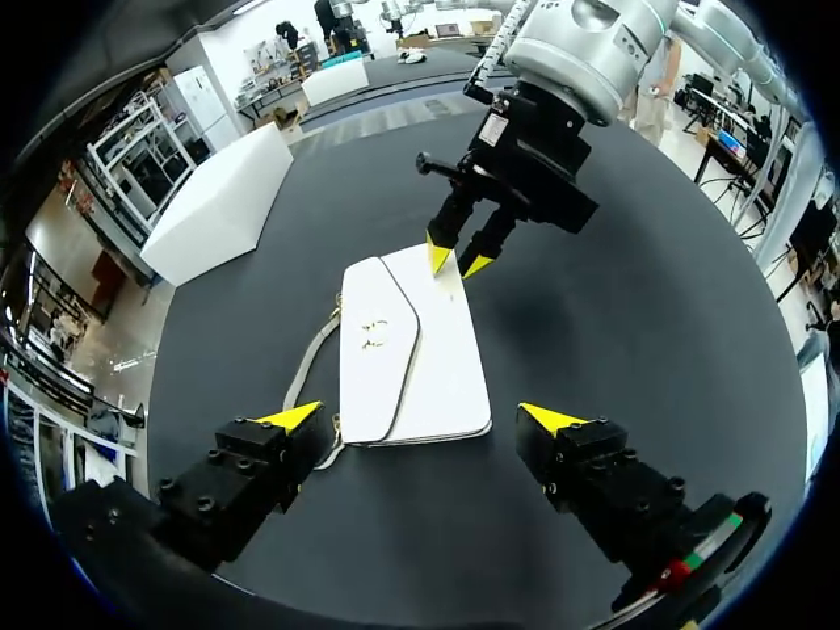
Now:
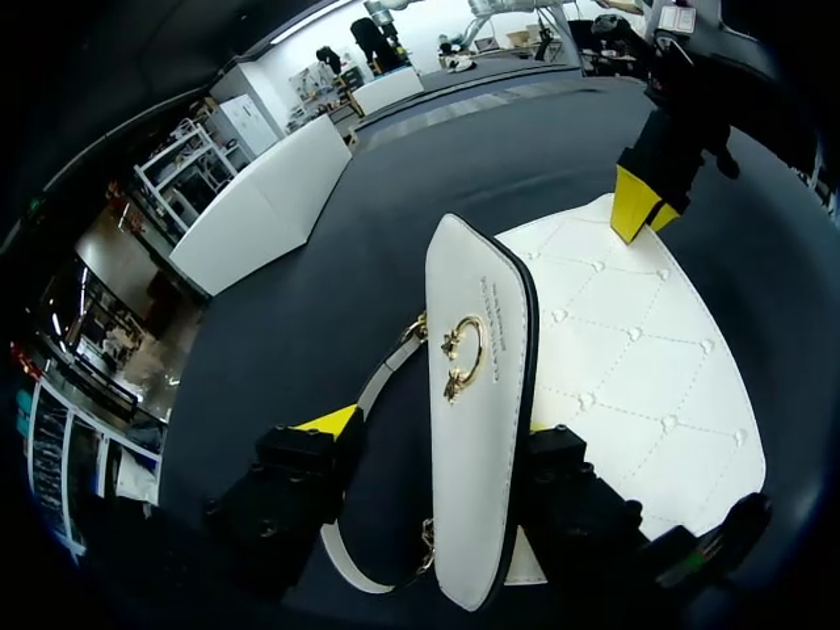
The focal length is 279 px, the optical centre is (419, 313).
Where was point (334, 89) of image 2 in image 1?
[287, 64]
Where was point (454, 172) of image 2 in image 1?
[372, 196]
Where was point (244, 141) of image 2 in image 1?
[193, 114]
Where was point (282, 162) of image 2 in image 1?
[237, 179]
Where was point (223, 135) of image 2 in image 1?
[173, 109]
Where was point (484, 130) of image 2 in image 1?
[406, 151]
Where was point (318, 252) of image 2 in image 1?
[265, 260]
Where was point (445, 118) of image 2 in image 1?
[377, 130]
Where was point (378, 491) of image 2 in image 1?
hidden
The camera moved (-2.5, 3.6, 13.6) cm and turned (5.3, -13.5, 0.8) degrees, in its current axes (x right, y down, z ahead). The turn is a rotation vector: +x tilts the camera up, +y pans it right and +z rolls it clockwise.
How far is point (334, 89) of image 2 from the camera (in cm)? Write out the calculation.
In image 1: (287, 64)
Lens distortion: too large to triangulate
Depth by eye ≈ 366.2 cm
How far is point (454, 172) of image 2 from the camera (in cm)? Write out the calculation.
In image 1: (372, 196)
Lens distortion: too large to triangulate
Depth by eye ≈ 36.5 cm
